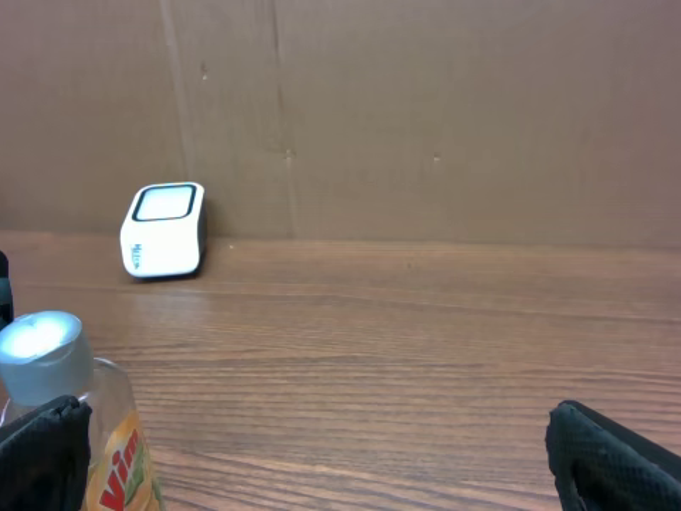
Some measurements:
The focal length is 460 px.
TCP lateral offset to the bottle at (x=46, y=364) (centimeters) = 10 to the left
fingers to the bottle at (x=46, y=364) forward along the approach axis (centimeters) = 6
